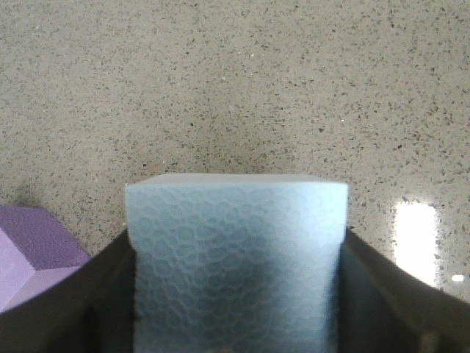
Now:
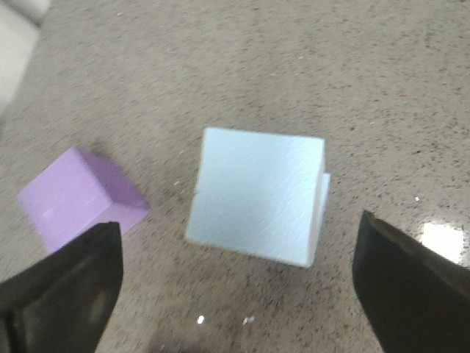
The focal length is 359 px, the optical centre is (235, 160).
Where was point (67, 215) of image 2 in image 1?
out of view
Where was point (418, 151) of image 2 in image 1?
[400, 146]
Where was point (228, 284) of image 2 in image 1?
hidden
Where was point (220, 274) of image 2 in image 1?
hidden
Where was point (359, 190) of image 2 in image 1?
hidden
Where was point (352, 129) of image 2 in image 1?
[321, 130]
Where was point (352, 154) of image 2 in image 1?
[325, 160]
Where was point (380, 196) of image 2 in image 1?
[364, 205]
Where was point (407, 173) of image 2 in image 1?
[392, 174]
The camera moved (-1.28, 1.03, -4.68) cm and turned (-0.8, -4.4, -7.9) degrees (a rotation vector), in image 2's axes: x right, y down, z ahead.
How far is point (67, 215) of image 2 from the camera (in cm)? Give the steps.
Same point in image 1: out of view, so can't triangulate
Estimated depth ~ 26.3 cm
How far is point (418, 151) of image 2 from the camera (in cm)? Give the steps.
Same point in image 1: (400, 146)
Lens distortion: small
Without the rotation = (400, 146) rotated by (0.8, 4.4, 7.9) degrees = (435, 166)
Disparity in x = 435 - 418 = 17 px
Pixels from centre = 435 - 235 = 200 px
Depth = (focal length * move right - pixels from centre * move ahead) / disparity = (359 * (-1.28) - 200 * (-4.68)) / 17 = (-459.52 - (-936)) / 17 = 476.48 / 17 = 28.0 cm
